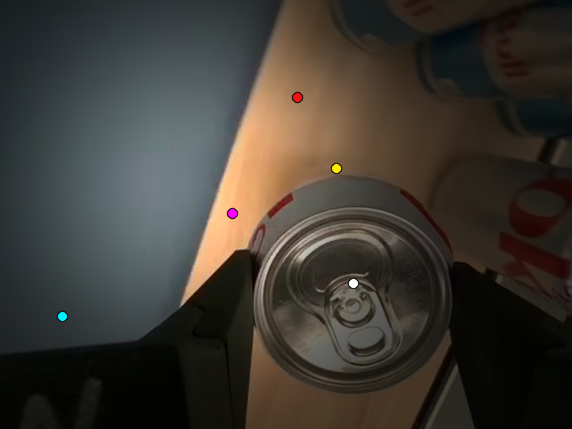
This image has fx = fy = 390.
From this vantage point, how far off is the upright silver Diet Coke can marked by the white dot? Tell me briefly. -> The depth is 0.098 metres.
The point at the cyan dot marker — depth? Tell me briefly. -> Around 0.261 metres.
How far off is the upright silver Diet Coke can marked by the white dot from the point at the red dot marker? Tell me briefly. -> 0.154 metres or so.
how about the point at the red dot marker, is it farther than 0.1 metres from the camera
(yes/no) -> Yes.
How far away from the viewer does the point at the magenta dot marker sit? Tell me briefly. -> It's about 0.229 metres away.
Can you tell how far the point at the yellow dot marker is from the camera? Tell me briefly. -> Depth: 0.238 metres.
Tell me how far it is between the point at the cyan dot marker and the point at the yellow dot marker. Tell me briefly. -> About 0.201 metres apart.
